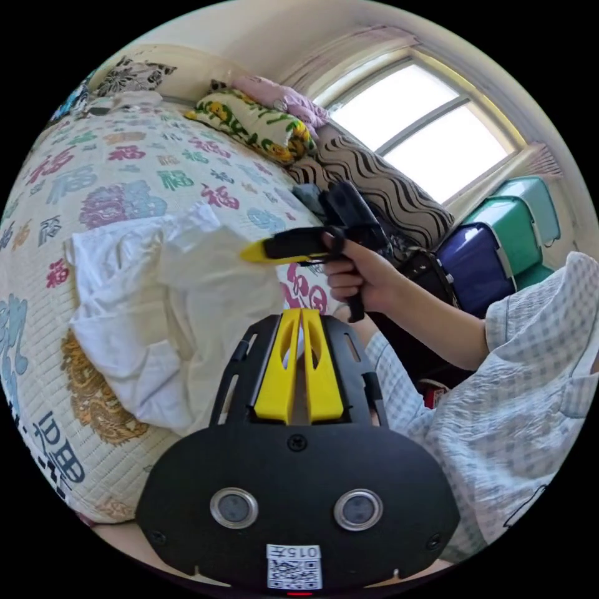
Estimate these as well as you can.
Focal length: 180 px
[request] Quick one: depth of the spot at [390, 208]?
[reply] 937 mm.
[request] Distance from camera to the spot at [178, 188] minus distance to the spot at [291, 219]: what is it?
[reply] -319 mm.
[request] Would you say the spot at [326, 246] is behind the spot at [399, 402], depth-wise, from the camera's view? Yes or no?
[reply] No.
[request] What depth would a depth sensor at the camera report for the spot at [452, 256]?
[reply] 675 mm.
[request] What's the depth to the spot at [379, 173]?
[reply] 898 mm.
